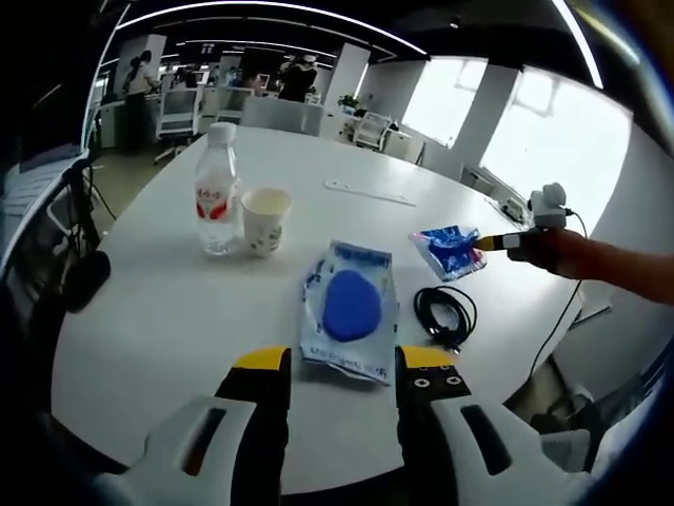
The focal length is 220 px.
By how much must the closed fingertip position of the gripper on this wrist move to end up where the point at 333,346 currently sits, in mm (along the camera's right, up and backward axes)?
(-9, -51, -101)

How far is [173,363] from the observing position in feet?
0.492

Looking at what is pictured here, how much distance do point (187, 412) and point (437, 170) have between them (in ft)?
12.270

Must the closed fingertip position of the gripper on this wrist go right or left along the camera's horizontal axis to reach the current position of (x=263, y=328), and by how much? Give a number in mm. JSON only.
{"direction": "left", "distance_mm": 84}

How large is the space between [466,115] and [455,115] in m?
0.302

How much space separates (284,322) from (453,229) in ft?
1.046

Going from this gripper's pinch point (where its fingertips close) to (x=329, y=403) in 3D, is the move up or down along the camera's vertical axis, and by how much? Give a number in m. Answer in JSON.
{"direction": "down", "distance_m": 0.097}

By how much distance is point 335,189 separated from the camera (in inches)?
21.71

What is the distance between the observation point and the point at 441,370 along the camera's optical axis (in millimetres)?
83

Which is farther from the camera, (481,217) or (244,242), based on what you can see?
(481,217)

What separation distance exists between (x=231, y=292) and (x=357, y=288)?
16.4 cm

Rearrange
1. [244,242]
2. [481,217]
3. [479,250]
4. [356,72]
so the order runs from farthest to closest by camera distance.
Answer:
[356,72], [481,217], [479,250], [244,242]

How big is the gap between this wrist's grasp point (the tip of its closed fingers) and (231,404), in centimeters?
7.7

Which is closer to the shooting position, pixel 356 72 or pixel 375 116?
pixel 375 116

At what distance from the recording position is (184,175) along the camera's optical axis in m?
0.400

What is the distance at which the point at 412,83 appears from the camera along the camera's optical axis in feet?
12.131

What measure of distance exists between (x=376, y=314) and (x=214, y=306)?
0.198m

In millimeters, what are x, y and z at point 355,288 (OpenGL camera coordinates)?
(16, -49, -297)

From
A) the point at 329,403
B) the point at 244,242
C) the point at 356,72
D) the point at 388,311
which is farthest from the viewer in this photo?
the point at 356,72

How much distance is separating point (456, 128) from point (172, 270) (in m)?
3.866

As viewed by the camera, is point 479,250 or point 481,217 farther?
point 481,217

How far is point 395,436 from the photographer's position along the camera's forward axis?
0.163 meters

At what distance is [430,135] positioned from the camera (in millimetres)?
3385

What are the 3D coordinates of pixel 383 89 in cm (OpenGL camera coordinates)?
(105.3, 425.0, -465.0)

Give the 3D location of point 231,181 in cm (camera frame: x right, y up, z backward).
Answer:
(-12.6, 7.8, -21.9)

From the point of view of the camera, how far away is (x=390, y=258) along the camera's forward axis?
0.346 metres

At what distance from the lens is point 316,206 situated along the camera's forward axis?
454mm
